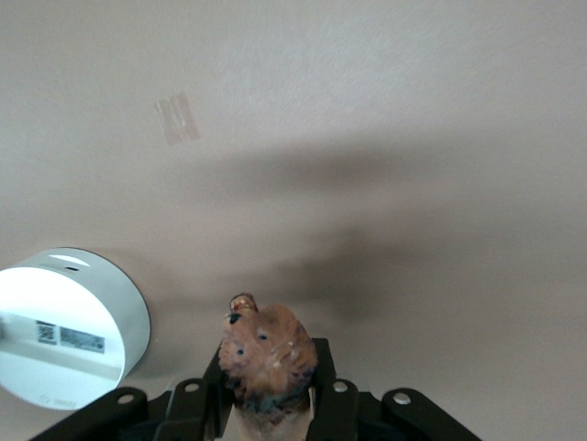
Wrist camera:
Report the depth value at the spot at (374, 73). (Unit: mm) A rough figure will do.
210
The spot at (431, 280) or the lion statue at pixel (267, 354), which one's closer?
lion statue at pixel (267, 354)
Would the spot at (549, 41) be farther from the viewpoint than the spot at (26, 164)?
no
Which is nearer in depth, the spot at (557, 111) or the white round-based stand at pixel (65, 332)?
spot at (557, 111)
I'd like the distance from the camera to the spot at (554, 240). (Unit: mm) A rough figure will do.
227
